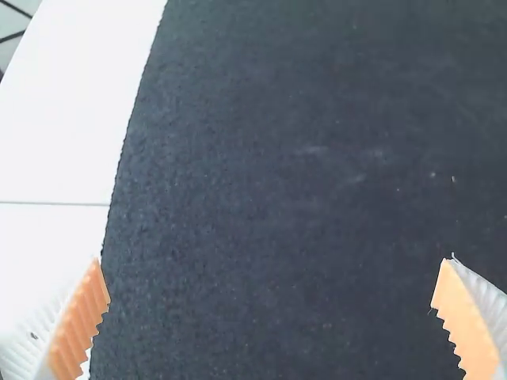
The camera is 338 millimeters above the tabletop.
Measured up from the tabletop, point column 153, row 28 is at 0 millimeters.
